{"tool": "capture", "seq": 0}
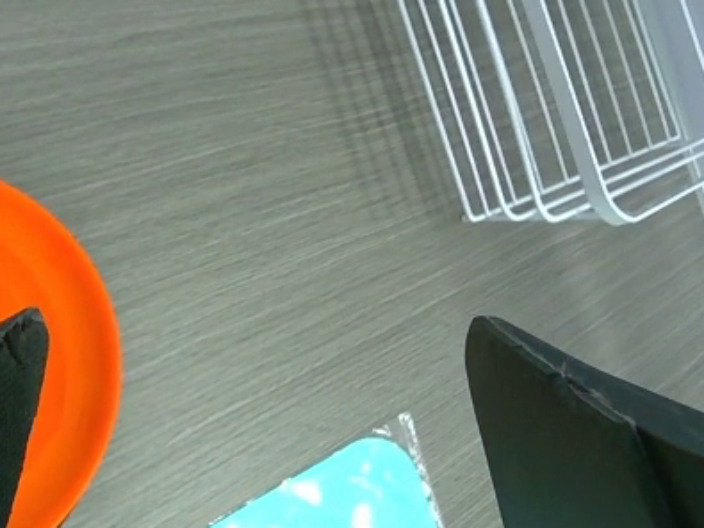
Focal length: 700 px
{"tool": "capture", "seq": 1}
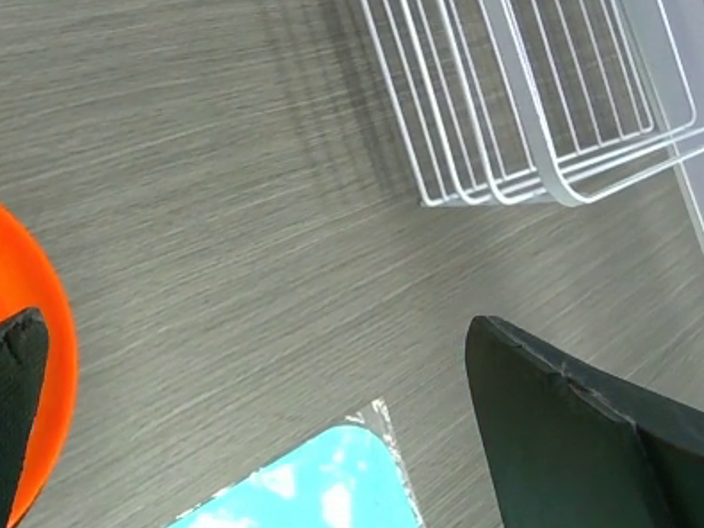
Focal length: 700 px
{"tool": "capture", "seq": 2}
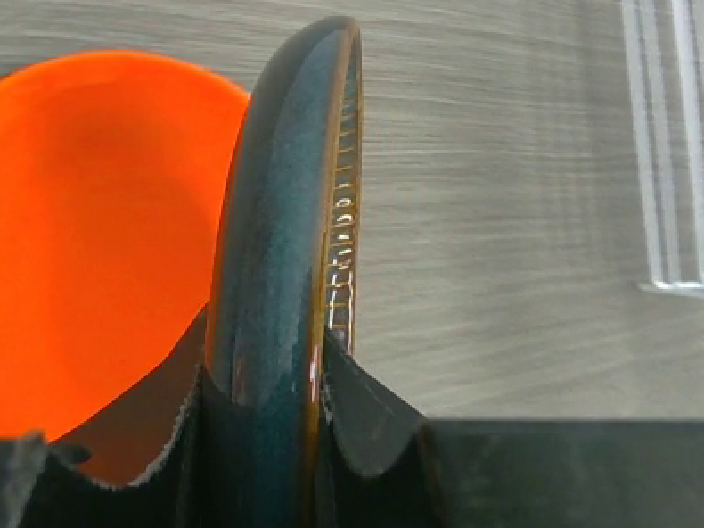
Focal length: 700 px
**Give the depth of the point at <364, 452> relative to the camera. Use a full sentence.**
The estimated depth of the point at <364, 452> from the camera is 7.7cm.

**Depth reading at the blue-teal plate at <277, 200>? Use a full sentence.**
The blue-teal plate at <277, 200> lies at roughly 8.7cm from the camera.

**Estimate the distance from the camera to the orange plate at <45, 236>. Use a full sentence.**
Seen from the camera, the orange plate at <45, 236> lies at a depth of 21.7cm.

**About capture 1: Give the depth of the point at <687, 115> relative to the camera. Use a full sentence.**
The picture puts the point at <687, 115> at a depth of 67.1cm.

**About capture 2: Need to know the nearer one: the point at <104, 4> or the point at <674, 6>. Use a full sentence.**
Of the two, the point at <104, 4> and the point at <674, 6>, the one nearest the camera is the point at <104, 4>.

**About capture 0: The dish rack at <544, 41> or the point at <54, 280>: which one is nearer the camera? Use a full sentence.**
Looking at the dish rack at <544, 41> and the point at <54, 280>, the camera sits closer to the point at <54, 280>.

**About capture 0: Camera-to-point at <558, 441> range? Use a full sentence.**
The point at <558, 441> is at a depth of 11.0cm.

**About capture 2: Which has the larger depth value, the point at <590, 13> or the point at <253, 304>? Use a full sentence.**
Comparing the point at <590, 13> with the point at <253, 304>, the object at greater depth is the point at <590, 13>.

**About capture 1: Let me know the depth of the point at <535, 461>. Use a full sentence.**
The point at <535, 461> appears at a camera distance of 11.8cm.

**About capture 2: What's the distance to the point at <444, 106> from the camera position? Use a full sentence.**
The point at <444, 106> sits 34.6cm from the camera.

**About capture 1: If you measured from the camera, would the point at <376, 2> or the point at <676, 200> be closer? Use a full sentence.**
The point at <376, 2> and the point at <676, 200> differ in depth, and the closer of them is the point at <376, 2>.

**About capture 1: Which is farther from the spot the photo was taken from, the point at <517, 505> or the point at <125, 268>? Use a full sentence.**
As for the point at <517, 505> and the point at <125, 268>, the farther away is the point at <125, 268>.

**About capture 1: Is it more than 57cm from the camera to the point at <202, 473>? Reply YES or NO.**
NO

